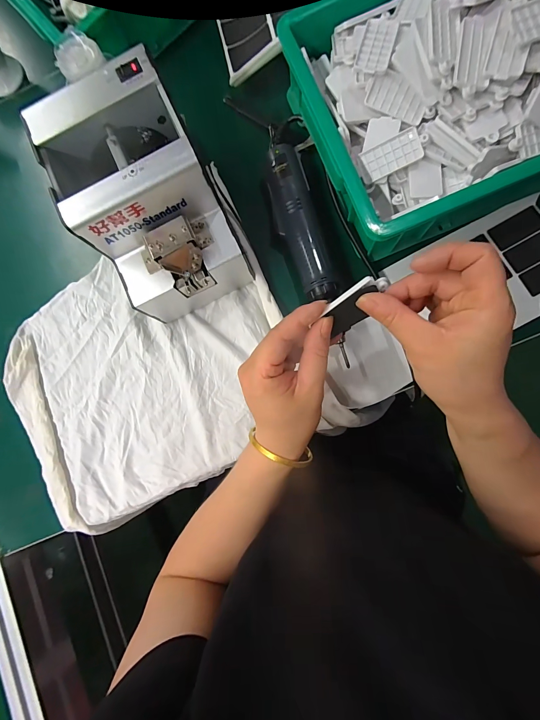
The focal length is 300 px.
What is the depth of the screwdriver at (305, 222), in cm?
35.6
